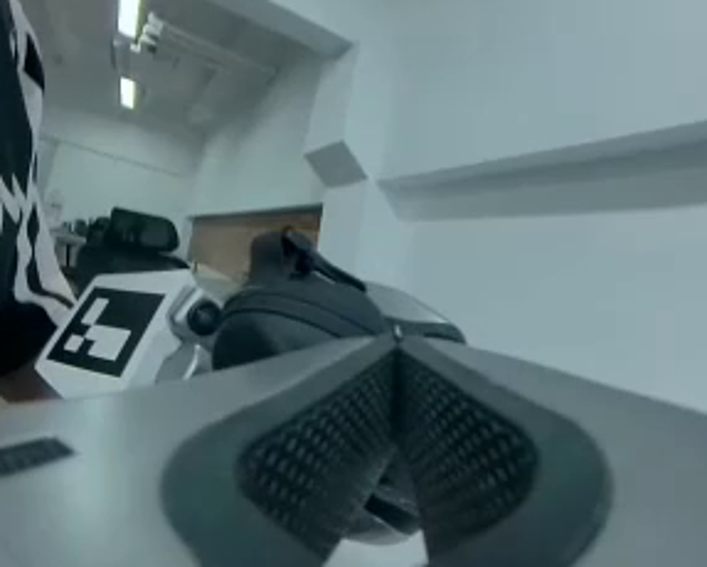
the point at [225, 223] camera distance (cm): 398
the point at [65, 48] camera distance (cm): 339
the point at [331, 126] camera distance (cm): 145
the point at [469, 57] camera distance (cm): 103
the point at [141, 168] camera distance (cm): 516
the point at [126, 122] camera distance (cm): 489
